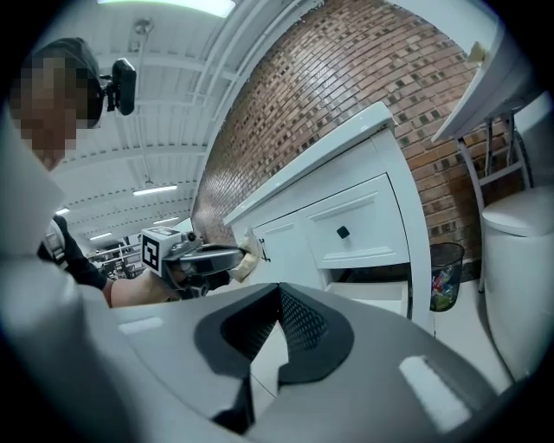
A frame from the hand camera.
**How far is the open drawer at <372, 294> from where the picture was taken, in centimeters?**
~33.0 cm.

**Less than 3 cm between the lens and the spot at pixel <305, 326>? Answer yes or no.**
No.

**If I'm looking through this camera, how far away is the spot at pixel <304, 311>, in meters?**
~0.067 m.

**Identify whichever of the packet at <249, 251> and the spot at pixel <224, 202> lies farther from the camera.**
The spot at pixel <224, 202>.

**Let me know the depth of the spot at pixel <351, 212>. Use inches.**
~12.5 in.

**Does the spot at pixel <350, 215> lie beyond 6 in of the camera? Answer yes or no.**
Yes.

